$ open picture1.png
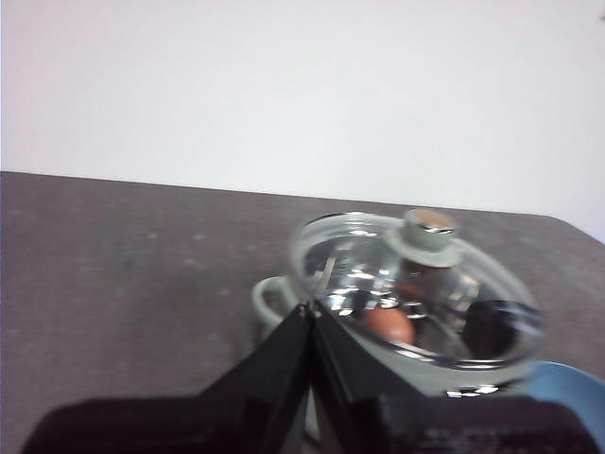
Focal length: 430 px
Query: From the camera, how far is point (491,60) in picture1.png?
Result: 87.5 centimetres
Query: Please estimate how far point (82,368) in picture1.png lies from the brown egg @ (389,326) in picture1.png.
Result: 28.7 centimetres
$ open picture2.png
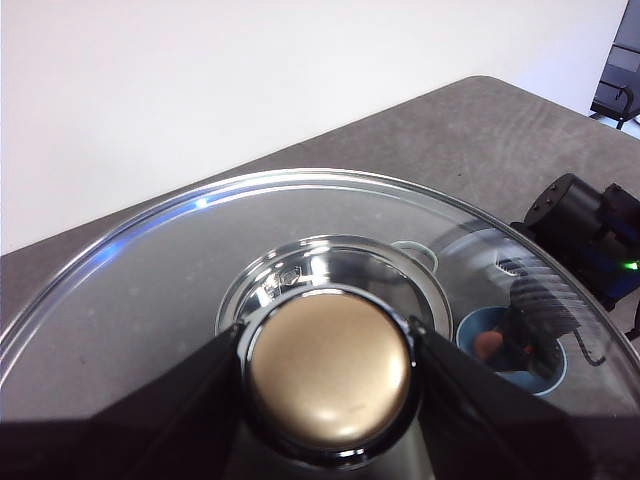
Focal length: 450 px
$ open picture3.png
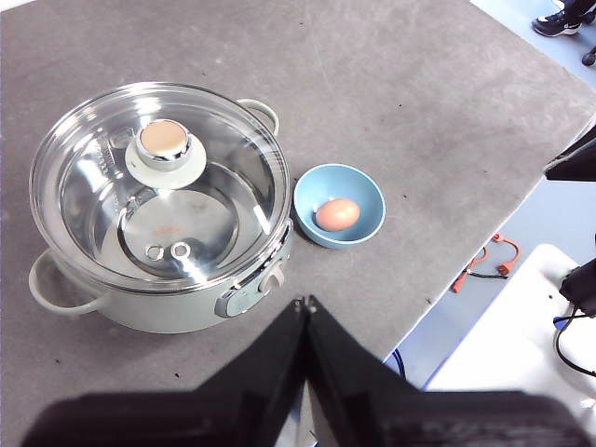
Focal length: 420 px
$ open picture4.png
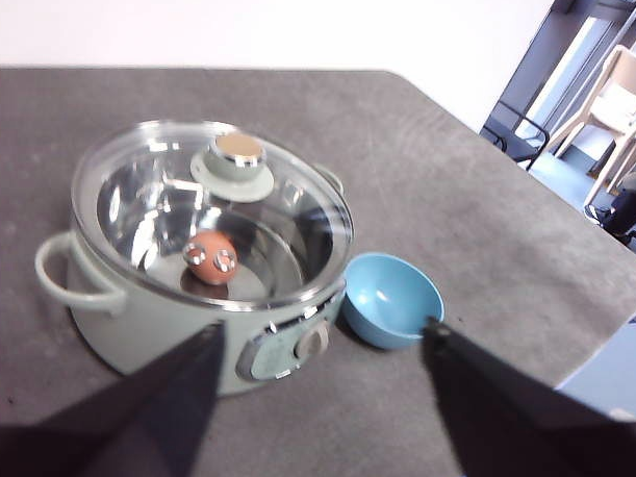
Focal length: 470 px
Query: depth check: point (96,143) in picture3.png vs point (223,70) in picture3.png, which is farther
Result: Point (223,70) in picture3.png
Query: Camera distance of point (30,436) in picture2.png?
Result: 5.5 centimetres
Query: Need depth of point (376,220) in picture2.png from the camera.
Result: 19.4 centimetres
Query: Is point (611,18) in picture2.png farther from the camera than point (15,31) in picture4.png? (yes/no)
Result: Yes
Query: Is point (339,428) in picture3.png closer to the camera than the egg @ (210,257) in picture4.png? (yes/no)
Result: Yes
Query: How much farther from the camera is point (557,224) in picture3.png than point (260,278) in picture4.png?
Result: 115.8 centimetres
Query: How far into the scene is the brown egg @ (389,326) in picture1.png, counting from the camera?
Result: 41.1 centimetres
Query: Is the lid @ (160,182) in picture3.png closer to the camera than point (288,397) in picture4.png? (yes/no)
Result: Yes
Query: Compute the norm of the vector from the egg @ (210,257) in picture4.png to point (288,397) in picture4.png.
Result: 15.1 centimetres
